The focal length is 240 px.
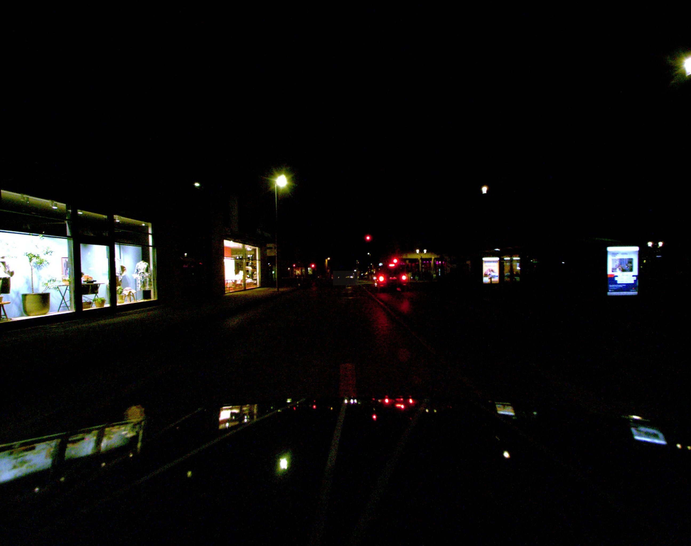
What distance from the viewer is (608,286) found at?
932cm

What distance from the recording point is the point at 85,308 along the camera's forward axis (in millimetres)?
7862

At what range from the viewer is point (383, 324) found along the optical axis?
24.3 ft

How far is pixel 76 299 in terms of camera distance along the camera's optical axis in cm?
737

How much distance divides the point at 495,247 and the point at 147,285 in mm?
40274

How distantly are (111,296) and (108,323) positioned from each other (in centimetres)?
133

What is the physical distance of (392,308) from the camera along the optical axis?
33.7 ft

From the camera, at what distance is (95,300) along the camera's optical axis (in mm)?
8580

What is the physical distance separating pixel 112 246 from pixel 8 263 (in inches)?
88.7

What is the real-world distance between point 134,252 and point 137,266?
0.60m

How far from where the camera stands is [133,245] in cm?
1115

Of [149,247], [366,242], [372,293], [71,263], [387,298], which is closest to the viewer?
[71,263]

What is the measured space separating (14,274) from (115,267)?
2507 millimetres

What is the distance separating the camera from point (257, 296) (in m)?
15.7

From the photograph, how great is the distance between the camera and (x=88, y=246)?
765 centimetres

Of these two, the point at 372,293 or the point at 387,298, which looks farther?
the point at 372,293

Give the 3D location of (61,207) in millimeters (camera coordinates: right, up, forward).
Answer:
(-8249, 1960, 7020)

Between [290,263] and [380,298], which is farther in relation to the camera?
[290,263]

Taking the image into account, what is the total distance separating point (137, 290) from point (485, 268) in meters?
20.3

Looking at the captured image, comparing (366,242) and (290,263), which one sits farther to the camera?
(290,263)

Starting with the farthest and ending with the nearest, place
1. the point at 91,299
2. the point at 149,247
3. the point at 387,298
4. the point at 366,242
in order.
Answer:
the point at 366,242 > the point at 387,298 > the point at 149,247 > the point at 91,299

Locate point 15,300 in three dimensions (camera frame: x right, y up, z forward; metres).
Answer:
(-9.05, -0.68, 6.64)

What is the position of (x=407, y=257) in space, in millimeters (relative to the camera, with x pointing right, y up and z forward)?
(9589, 2962, 38473)
